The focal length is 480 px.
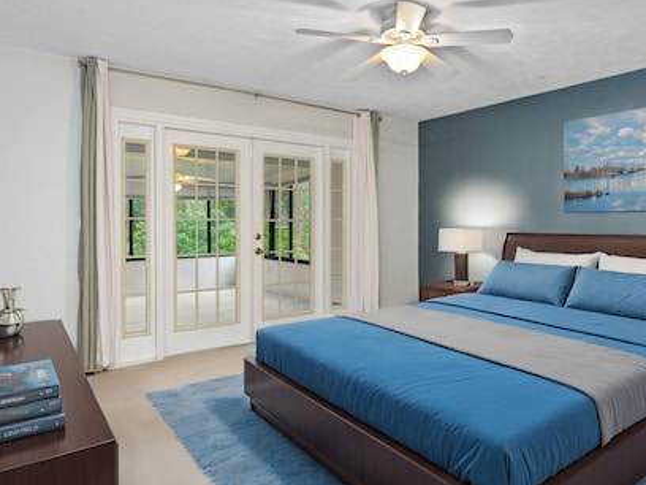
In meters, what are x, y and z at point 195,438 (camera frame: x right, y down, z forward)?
(-0.69, 1.09, 2.87)

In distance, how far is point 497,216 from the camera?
4986 mm

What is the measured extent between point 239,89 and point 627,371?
399 centimetres

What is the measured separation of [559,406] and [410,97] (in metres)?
3.69

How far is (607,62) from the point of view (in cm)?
350

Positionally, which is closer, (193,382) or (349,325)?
(349,325)

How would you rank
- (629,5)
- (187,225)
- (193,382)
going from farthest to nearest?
(187,225) → (193,382) → (629,5)

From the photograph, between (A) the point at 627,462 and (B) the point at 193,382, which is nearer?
(A) the point at 627,462

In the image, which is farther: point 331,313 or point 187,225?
point 331,313

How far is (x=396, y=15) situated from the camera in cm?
269

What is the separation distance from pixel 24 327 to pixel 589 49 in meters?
4.16

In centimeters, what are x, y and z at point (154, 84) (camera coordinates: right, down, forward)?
(-141, -135, 435)

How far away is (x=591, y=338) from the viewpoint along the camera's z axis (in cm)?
264

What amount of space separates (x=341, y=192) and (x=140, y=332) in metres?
2.43

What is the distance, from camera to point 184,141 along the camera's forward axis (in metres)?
4.54

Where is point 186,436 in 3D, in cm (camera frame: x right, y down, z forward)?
(-75, 109, 290)

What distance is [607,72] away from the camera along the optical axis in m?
3.73

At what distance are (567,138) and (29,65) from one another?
4454 mm

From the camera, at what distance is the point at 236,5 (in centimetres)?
289

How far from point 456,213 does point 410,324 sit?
274cm

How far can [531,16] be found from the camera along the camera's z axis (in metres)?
2.77

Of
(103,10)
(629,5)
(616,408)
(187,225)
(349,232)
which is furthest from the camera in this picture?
(349,232)

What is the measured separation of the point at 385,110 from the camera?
5416 millimetres
